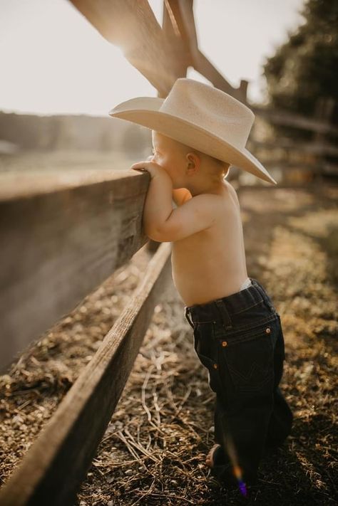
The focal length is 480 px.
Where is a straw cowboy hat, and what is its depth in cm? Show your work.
Position in the image: (199, 122)
Edges: (122, 102), (276, 181)
Span in pixels = √((276 - 122)² + (181 - 102)²) = 173 px
True span ≈ 32.1 cm
Distance from the camera = focal length × true span / span in pixels = 480 × 32.1 / 173 = 89.1 cm
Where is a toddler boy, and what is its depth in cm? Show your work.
Position in the image: (214, 266)
Edges: (177, 81), (254, 482)
Span in pixels = √((254 - 177)² + (482 - 81)²) = 408 px
True span ≈ 84.7 cm
Distance from the camera = focal length × true span / span in pixels = 480 × 84.7 / 408 = 99.6 cm
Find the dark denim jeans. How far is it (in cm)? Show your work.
Position in the image: (242, 377)
Edges: (237, 293), (251, 482)
Span in pixels = √((251 - 237)² + (482 - 293)²) = 190 px
True span ≈ 40.1 cm
Distance from the camera = focal length × true span / span in pixels = 480 × 40.1 / 190 = 101.3 cm
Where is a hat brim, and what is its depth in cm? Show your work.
Position in the image: (188, 134)
Edges: (121, 102), (275, 181)
Span in pixels = √((275 - 121)² + (181 - 102)²) = 173 px
True span ≈ 31.3 cm
Distance from the camera = focal length × true span / span in pixels = 480 × 31.3 / 173 = 86.8 cm
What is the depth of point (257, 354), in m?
0.993
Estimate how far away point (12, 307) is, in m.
0.543
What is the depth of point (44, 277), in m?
0.575
